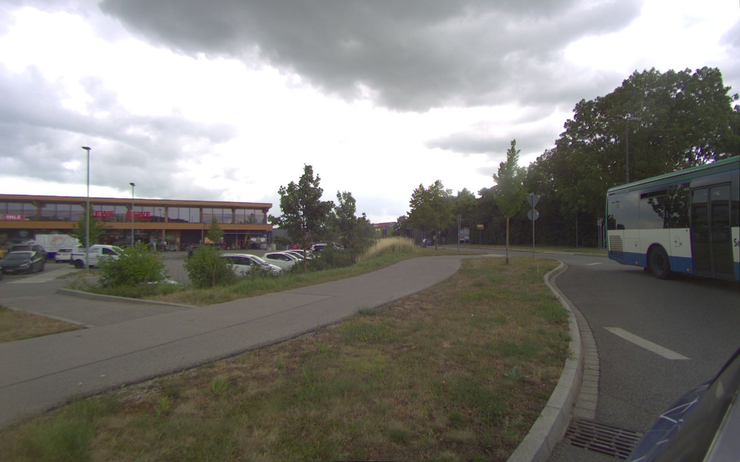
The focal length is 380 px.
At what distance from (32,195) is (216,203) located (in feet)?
81.8

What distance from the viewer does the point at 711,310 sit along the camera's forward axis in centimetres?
676

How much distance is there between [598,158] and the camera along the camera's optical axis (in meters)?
39.7

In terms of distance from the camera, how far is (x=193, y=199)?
64.4 m

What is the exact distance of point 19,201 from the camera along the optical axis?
56905 millimetres

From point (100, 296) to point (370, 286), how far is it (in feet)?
21.8

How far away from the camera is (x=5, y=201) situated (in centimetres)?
5624

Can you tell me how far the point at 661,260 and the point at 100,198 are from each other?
226ft

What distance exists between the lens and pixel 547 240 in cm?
4773

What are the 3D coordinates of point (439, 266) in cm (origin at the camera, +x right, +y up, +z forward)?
(297, -154, 1524)

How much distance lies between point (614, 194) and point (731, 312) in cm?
838

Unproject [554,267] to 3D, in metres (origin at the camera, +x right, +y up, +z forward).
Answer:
(6.84, -1.44, 13.85)

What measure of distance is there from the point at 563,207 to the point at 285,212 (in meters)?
33.7

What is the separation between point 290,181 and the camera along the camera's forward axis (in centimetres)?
1928

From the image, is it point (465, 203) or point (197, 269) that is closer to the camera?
point (197, 269)

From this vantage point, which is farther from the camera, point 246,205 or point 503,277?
point 246,205

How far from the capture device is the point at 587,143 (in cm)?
4419

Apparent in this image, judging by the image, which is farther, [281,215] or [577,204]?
[577,204]

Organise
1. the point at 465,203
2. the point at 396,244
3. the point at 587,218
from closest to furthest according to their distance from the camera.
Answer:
the point at 396,244
the point at 587,218
the point at 465,203

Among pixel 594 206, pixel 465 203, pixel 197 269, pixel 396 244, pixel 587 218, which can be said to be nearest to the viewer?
pixel 197 269

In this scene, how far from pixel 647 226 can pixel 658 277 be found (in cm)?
158

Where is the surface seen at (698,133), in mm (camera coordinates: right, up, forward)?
(29509, 7966, 33886)

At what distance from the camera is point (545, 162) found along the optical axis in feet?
197
